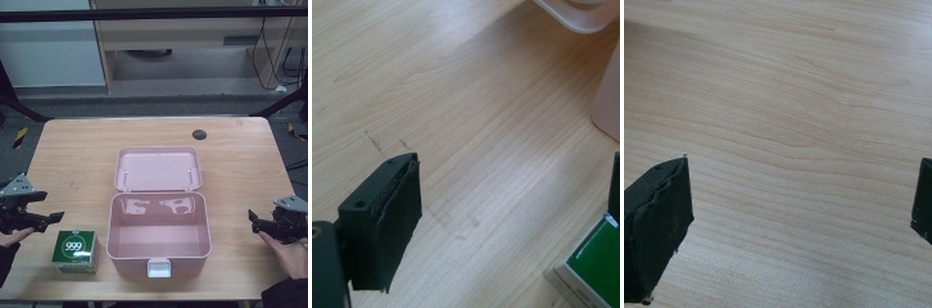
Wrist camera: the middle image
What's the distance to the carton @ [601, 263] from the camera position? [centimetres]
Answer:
13.4
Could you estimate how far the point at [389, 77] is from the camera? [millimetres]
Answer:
310
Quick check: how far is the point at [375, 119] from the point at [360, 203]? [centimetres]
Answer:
22.9
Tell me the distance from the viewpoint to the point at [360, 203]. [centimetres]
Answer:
7.0
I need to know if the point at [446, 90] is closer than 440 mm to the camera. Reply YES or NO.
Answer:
YES
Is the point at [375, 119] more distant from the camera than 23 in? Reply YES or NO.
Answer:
NO
